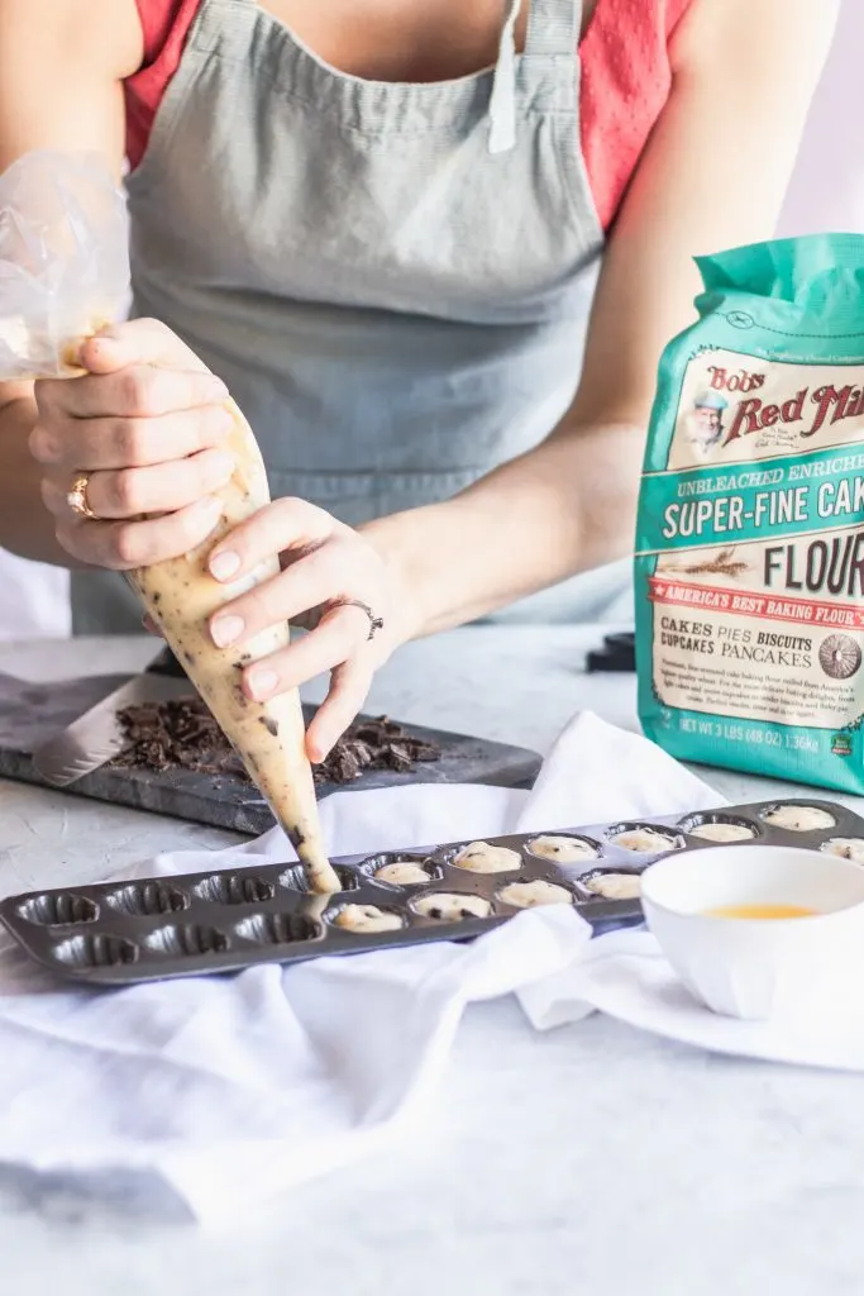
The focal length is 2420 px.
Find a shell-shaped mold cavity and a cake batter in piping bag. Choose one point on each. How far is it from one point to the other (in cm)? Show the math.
Shell-shaped mold cavity: at (96, 952), depth ≈ 92.3 cm
Cake batter in piping bag: at (222, 668), depth ≈ 97.0 cm
Gap in the image plane ≈ 11.6 cm
Depth gap = 97.0 - 92.3 = 4.7 cm
Distance = sqrt(gap in the image plane^2 + depth gap^2) = sqrt(11.6^2 + 4.7^2) = 12.5 cm
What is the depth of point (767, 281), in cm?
119.8
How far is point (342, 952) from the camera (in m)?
0.917
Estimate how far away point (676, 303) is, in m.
1.373
